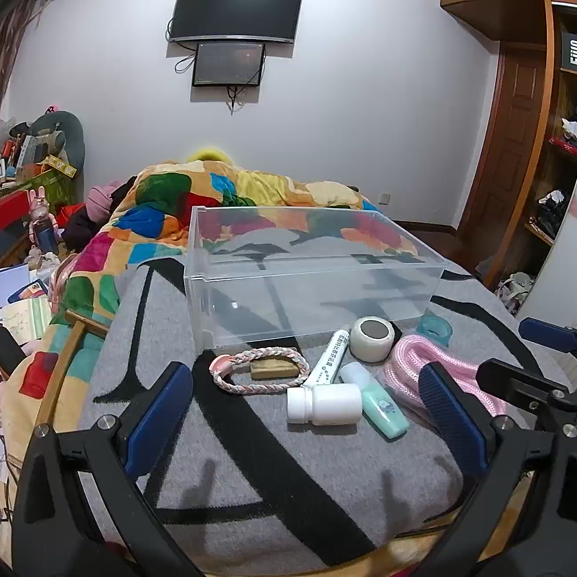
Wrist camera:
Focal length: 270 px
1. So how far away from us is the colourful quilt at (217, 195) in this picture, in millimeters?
about 731 mm
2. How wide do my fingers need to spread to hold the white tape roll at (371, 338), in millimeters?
about 40 mm
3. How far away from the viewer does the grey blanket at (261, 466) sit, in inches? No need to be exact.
about 6 in
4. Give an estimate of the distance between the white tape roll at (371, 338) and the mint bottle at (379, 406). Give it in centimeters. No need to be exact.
about 6 cm
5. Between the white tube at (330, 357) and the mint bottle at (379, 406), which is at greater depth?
the white tube
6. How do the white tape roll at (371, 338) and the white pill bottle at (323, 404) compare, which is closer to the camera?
the white pill bottle
